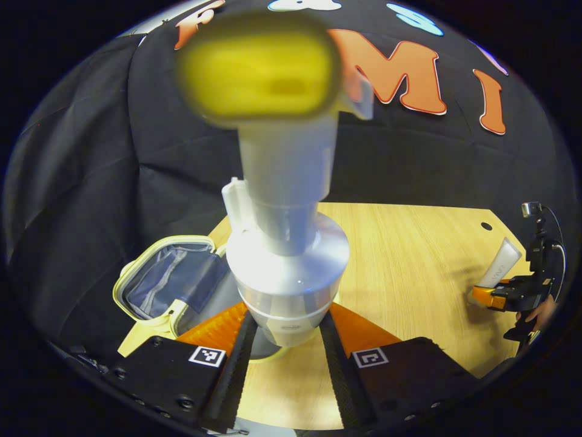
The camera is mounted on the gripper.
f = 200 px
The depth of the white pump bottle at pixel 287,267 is 7.1 centimeters.
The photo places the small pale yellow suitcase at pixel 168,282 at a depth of 38.7 centimeters.
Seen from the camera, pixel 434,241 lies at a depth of 46.0 centimeters.
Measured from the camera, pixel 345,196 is 68.4 centimeters away.
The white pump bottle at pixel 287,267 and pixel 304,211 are 2.6 centimeters apart.
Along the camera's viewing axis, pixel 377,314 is 31.3 centimeters out.
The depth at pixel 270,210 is 6.1 centimeters.
